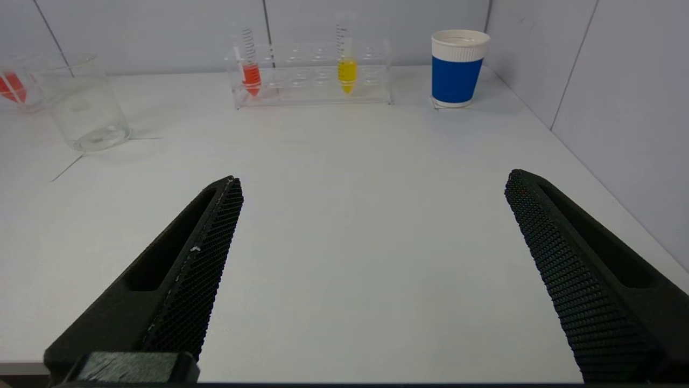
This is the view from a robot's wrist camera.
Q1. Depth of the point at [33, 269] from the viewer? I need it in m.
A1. 0.288 metres.

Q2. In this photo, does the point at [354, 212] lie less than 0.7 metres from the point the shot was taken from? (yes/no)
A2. Yes.

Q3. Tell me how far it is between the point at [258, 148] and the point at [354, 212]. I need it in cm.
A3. 17.2 centimetres.

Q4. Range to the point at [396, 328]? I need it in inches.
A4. 9.2 inches.

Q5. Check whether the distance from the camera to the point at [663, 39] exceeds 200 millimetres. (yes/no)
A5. Yes.

